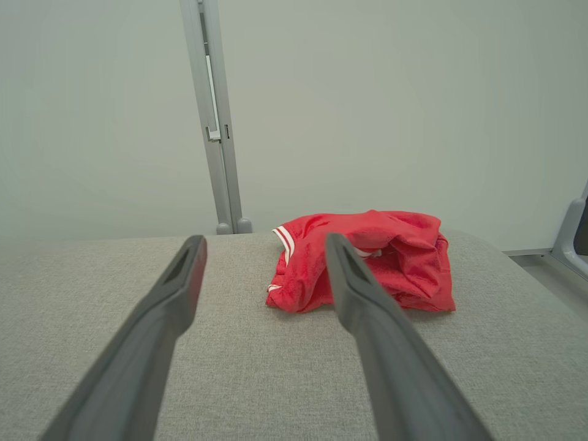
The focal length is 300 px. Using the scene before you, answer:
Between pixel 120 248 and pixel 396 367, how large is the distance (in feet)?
1.747

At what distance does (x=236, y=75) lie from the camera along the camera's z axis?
66.7 centimetres

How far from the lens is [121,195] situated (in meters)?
0.739

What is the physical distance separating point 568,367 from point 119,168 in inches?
33.12

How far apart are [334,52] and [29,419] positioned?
2.538 ft

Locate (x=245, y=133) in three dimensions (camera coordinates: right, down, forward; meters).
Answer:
(-0.117, -0.211, 0.721)

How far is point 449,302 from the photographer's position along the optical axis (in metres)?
0.310

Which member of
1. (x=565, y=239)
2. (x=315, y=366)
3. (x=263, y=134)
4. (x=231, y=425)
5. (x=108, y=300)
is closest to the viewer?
(x=231, y=425)

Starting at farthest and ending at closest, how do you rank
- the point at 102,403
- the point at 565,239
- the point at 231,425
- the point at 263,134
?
the point at 565,239, the point at 263,134, the point at 231,425, the point at 102,403

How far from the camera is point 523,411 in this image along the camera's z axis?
0.755 ft

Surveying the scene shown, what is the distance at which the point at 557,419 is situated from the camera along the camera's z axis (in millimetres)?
223

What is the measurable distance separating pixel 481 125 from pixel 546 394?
696 mm

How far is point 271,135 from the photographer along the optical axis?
0.729 meters

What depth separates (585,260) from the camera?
108.7 centimetres

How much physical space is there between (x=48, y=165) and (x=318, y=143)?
0.688m

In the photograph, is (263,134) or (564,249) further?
(564,249)

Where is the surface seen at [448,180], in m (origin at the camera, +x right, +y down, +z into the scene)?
(0.396, -0.103, 0.829)

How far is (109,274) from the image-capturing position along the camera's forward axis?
1.361ft

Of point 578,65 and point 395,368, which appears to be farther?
point 578,65

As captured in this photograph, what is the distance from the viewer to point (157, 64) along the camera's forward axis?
631 mm

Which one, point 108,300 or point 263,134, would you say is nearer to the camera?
point 108,300

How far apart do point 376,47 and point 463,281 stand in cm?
55.0

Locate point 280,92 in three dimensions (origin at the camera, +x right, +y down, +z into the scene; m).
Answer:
(-0.032, -0.297, 0.692)
